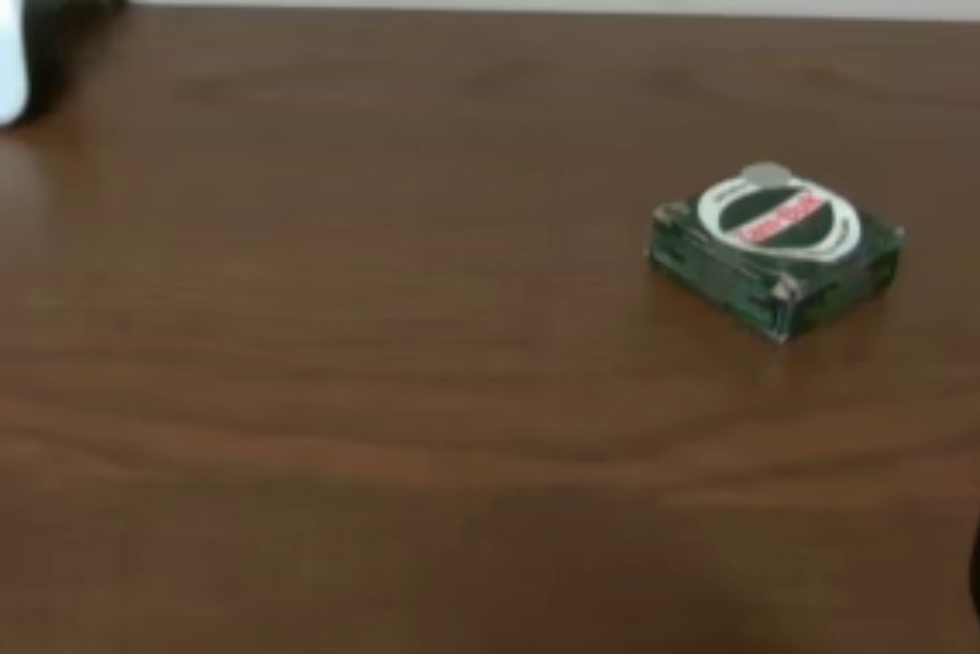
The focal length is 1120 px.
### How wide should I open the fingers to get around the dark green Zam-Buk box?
69 millimetres

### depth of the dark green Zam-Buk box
383 millimetres

